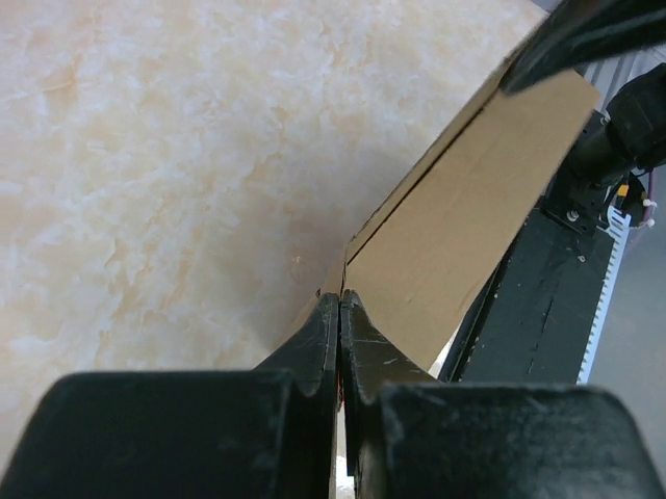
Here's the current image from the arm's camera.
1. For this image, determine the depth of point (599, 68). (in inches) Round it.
24
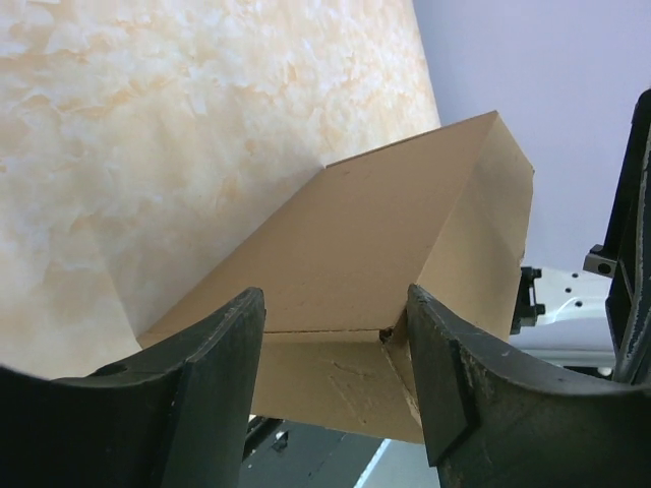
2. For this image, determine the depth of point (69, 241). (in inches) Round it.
9
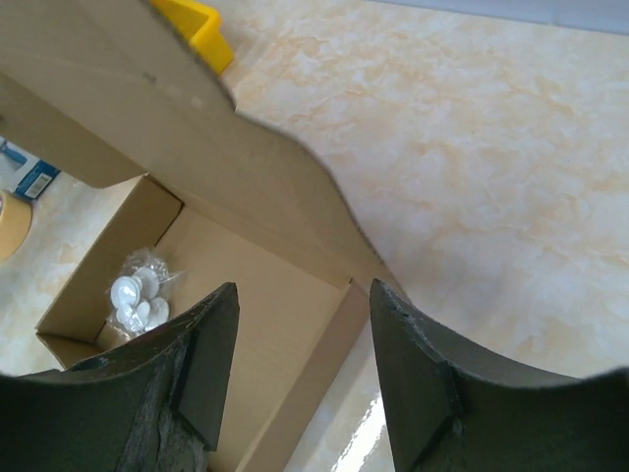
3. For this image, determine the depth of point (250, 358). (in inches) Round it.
13
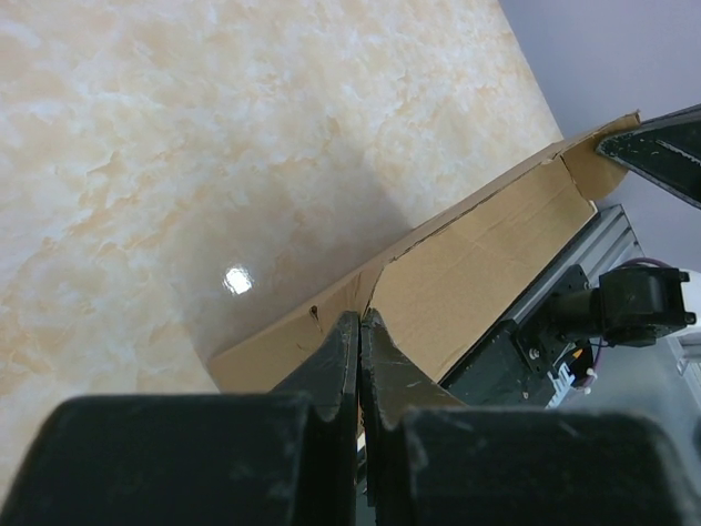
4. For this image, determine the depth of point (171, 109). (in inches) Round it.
14
